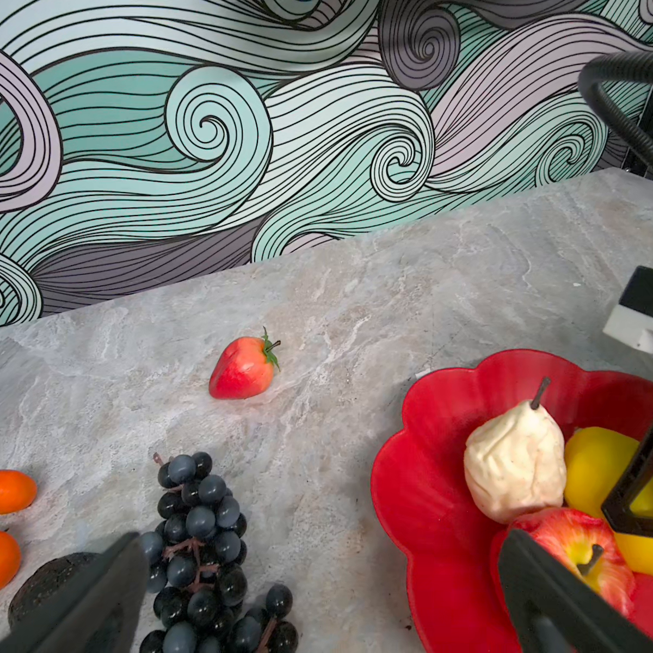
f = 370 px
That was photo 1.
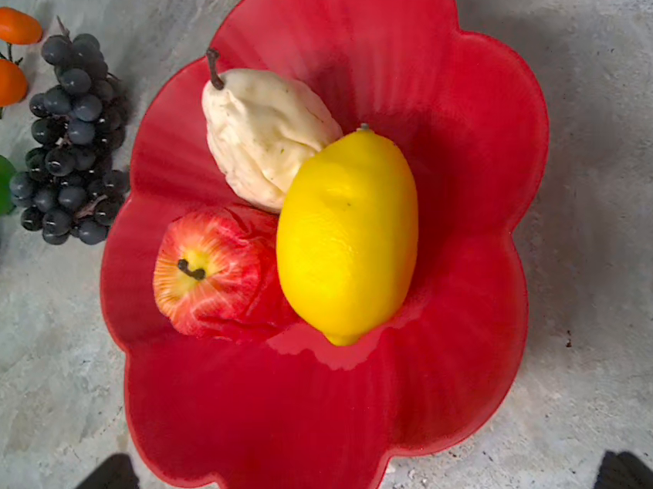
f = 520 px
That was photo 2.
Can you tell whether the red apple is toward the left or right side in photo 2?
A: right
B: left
B
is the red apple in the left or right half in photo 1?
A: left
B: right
B
